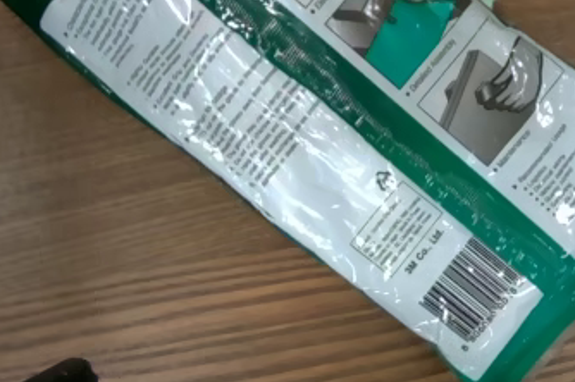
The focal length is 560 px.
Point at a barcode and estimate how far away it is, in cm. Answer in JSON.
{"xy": [470, 293], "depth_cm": 23.2}
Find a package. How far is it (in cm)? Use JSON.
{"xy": [457, 169], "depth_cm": 22.5}
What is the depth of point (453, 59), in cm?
22.0
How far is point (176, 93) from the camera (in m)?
0.22
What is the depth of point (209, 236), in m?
0.25
